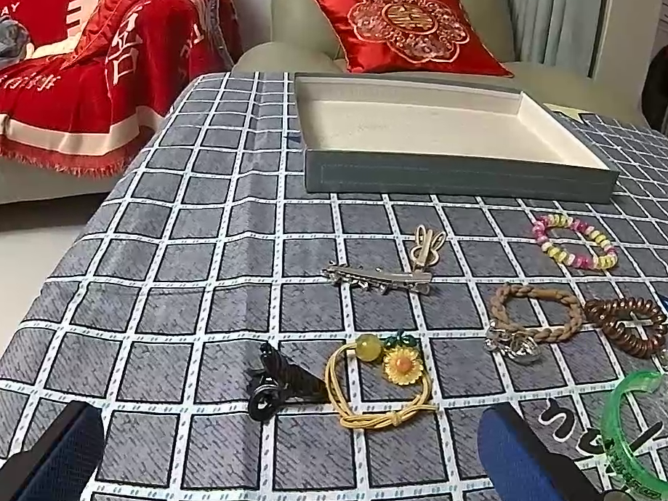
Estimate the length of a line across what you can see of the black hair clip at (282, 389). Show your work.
True span ≈ 3.0 cm
Opposite edges: (260, 422), (298, 366)
Span in the image = √((298 - 260)² + (422 - 366)²) = 68 px
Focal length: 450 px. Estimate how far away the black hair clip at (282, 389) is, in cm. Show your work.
Distance from the camera = focal length × true span / span in the image = 450 × 3.0 / 68 = 19.9 cm
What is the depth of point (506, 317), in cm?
22.7
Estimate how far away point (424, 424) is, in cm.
18.6
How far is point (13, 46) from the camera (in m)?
1.14
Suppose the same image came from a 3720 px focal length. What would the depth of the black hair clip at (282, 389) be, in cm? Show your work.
Distance from the camera = focal length × true span / span in the image = 3720 × 3.0 / 68 = 164.1 cm
